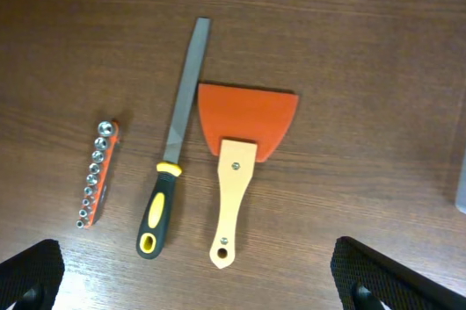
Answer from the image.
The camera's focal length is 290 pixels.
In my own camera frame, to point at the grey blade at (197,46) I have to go up.
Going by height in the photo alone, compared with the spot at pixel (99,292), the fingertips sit higher.
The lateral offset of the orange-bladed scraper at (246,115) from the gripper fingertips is 1.8 inches right.
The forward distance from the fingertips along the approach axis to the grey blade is 9.5 inches.
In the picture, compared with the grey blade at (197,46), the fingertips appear lower.
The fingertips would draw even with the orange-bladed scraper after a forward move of 7.8 inches.
